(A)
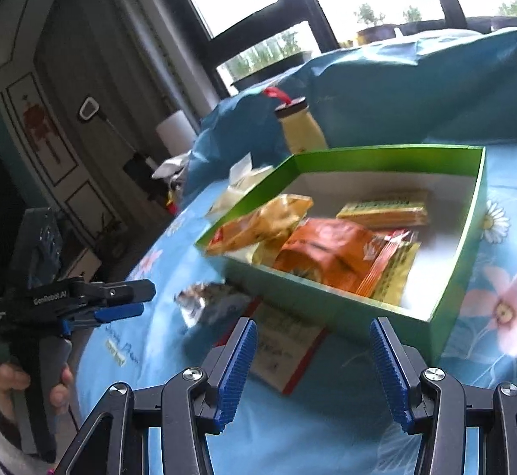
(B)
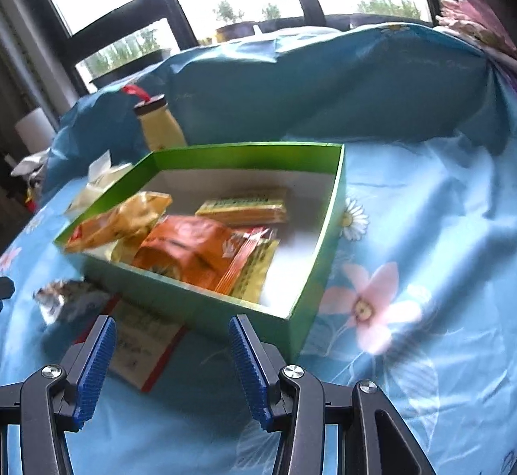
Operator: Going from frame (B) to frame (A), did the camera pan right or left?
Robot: left
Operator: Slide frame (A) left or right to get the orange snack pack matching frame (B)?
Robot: left
